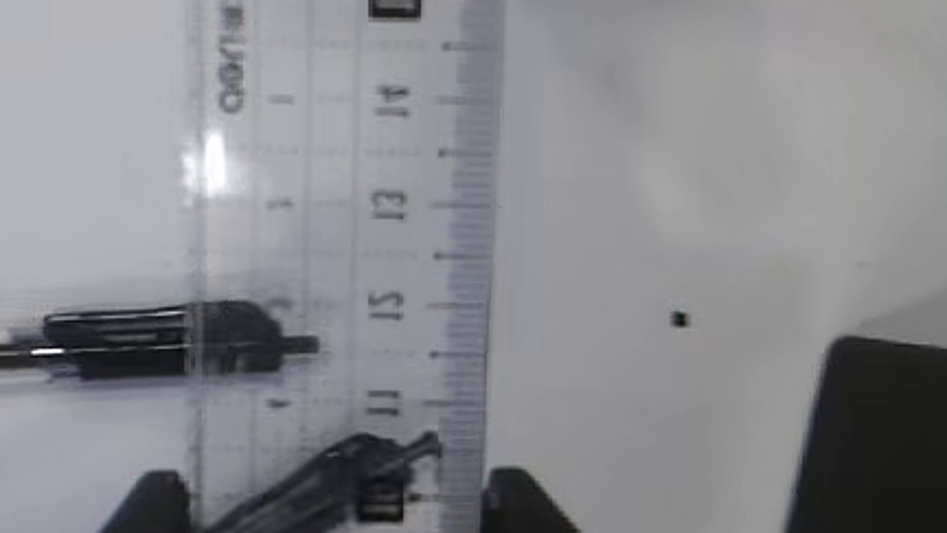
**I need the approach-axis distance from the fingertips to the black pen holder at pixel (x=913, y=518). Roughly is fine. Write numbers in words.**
Ninety-six millimetres.

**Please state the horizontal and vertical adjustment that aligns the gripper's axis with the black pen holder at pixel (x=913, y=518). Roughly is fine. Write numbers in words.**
Right: one hundred thirty-three millimetres, then down: seventy-seven millimetres.

